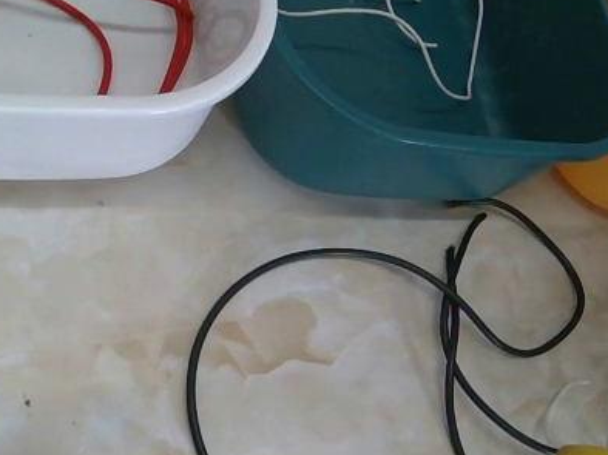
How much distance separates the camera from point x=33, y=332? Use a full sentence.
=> The distance from the camera to point x=33, y=332 is 18.7 cm.
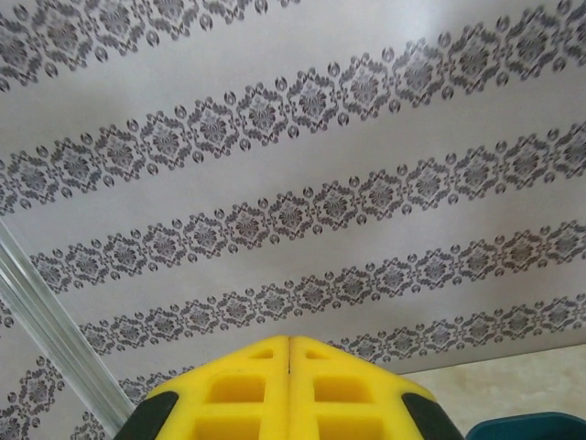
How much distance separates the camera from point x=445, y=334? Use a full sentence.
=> The distance from the camera to point x=445, y=334 is 57.0 cm.
